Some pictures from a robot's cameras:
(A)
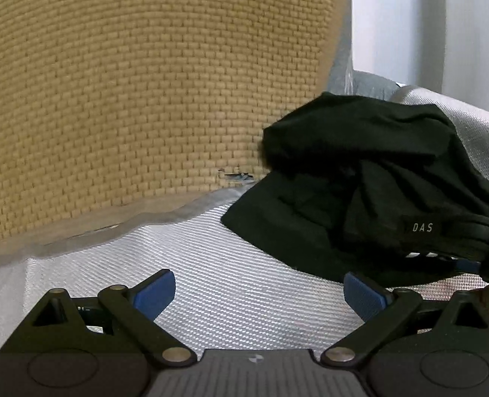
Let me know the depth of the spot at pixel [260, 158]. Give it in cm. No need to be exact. 45
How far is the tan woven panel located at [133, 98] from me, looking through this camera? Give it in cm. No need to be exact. 34
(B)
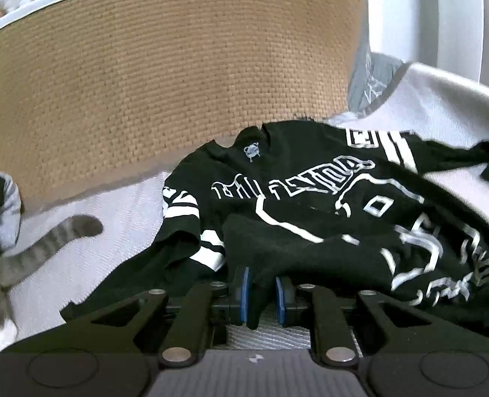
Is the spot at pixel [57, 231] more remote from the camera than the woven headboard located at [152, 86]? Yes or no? No
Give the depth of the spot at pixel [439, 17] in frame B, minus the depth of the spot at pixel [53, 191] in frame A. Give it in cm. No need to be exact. 34
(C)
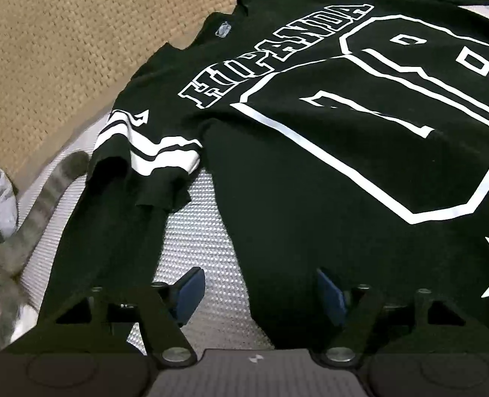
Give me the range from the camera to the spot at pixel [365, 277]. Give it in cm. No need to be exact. 14
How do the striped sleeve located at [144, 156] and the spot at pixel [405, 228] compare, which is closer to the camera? spot at pixel [405, 228]
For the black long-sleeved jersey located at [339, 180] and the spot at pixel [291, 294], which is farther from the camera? black long-sleeved jersey located at [339, 180]
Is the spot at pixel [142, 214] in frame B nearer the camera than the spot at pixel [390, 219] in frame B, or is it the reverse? spot at pixel [390, 219] in frame B
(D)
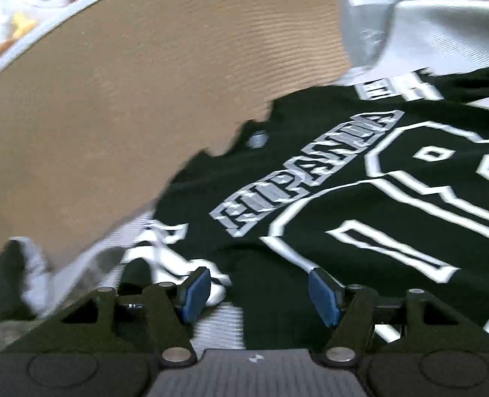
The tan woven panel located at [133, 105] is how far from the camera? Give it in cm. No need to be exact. 45
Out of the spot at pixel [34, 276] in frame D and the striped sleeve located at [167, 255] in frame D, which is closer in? striped sleeve located at [167, 255] in frame D
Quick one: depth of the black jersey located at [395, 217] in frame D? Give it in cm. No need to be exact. 23
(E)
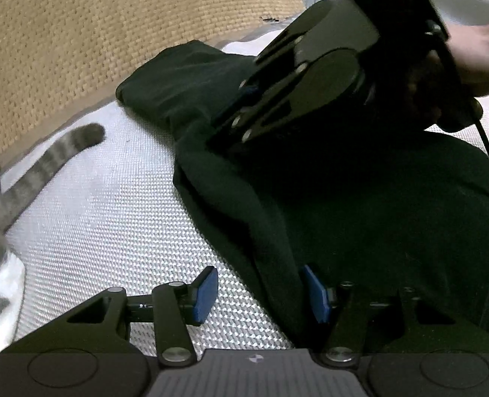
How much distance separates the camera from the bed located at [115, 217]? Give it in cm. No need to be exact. 21
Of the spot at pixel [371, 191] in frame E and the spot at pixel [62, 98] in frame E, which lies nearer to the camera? spot at pixel [371, 191] in frame E
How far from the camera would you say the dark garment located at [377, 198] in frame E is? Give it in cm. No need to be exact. 16
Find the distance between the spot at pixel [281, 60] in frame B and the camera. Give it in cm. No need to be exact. 56
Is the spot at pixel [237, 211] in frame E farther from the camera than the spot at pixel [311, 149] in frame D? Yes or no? No
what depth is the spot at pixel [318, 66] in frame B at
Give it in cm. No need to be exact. 60
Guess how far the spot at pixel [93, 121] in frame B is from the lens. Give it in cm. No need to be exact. 46
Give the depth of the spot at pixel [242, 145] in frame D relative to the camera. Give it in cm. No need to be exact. 46
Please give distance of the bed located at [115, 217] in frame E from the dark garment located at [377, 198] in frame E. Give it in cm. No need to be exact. 20
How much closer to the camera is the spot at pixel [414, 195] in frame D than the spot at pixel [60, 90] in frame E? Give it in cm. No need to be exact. 14
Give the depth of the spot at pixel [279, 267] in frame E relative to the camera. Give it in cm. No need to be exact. 14
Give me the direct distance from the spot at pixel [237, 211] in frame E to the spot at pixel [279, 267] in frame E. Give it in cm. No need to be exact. 4
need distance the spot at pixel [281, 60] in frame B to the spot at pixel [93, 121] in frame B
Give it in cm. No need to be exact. 41
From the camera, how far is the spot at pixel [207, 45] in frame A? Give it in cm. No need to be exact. 35
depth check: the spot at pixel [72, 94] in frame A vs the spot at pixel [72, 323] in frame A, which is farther spot at pixel [72, 94] in frame A
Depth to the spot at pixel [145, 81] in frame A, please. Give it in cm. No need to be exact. 34
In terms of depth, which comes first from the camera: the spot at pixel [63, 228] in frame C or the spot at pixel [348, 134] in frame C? spot at pixel [348, 134] in frame C
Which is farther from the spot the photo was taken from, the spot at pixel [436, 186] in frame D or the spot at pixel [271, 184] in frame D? spot at pixel [271, 184] in frame D
